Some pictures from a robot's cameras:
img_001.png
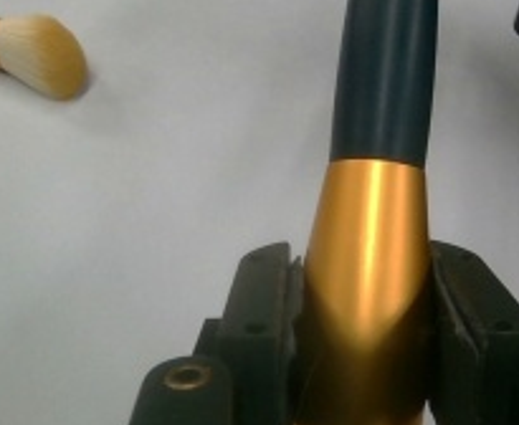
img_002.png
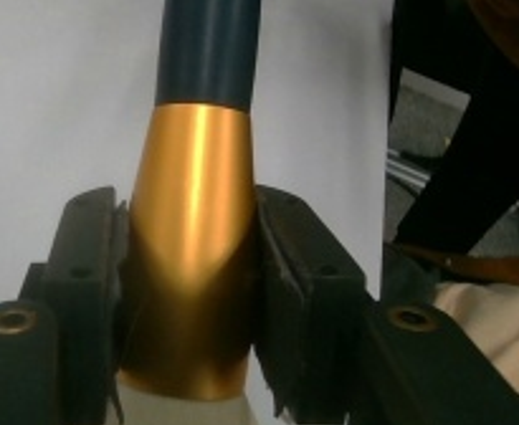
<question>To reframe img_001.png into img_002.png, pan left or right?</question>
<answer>Right.</answer>
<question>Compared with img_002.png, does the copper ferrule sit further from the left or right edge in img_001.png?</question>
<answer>Left.</answer>
